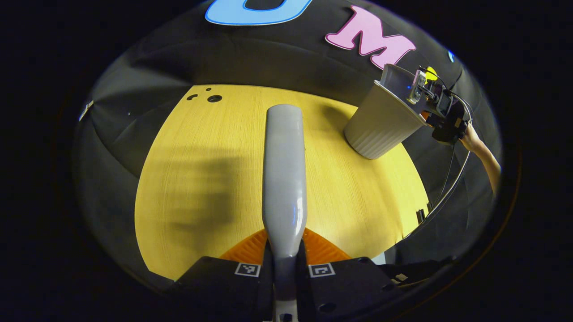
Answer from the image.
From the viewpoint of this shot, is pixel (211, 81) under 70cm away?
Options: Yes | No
Yes
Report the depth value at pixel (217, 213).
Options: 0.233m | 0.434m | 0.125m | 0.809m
0.233m
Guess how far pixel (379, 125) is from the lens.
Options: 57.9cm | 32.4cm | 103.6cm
32.4cm
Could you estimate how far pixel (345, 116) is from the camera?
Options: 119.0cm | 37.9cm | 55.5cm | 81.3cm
55.5cm
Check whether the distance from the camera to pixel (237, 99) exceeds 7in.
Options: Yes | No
Yes
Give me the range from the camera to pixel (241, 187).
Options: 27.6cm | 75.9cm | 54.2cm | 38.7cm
27.6cm
